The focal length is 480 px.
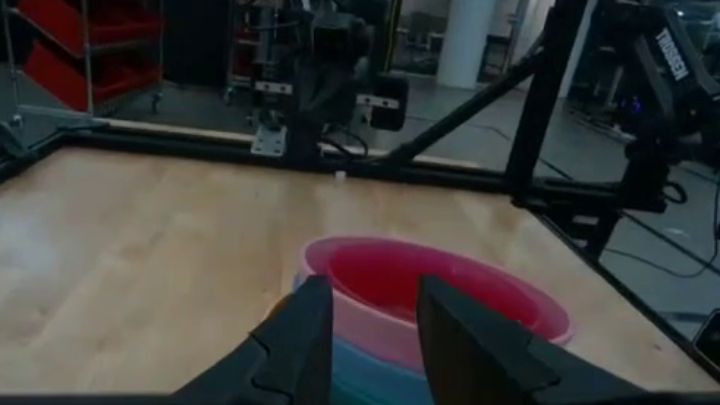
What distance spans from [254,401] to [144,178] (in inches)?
25.57

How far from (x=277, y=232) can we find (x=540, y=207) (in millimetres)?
442

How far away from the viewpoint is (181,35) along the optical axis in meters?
4.039

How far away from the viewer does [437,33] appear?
5521 mm

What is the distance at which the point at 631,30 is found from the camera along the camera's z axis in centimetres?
84.8

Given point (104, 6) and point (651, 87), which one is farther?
point (104, 6)

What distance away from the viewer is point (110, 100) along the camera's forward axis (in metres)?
2.892

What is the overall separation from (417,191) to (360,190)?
0.314 ft

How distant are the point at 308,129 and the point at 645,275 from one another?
216.8 cm

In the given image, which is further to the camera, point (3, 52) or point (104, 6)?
point (3, 52)

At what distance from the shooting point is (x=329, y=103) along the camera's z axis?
0.523 m

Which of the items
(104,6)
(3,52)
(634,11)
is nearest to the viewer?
(634,11)

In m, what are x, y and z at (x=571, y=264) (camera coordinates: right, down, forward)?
(0.257, 0.076, 0.589)

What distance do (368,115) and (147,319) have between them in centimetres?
32.7

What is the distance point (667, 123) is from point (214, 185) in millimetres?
723

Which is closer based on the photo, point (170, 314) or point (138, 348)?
point (138, 348)

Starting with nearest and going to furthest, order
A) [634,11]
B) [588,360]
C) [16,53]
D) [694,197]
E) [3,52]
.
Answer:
1. [588,360]
2. [634,11]
3. [16,53]
4. [694,197]
5. [3,52]

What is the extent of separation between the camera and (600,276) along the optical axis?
0.570 m

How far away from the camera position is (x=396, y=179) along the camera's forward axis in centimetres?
77.6

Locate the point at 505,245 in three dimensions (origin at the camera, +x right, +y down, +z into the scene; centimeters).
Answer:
(18.2, 5.5, 60.8)

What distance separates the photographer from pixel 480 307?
0.088 meters

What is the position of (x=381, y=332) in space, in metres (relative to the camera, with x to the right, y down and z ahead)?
(0.009, 0.055, 0.201)

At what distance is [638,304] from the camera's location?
0.522 m
